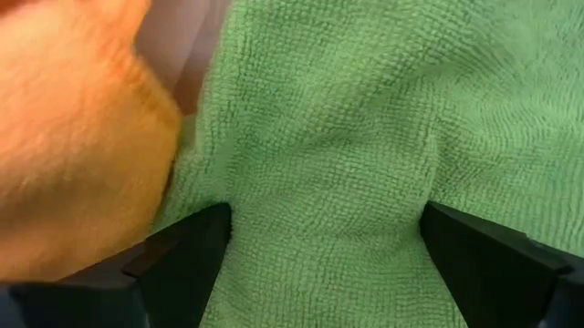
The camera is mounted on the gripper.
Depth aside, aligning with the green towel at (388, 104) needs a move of 22 mm to the right and 41 mm up.
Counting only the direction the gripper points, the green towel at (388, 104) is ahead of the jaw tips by 5 mm.
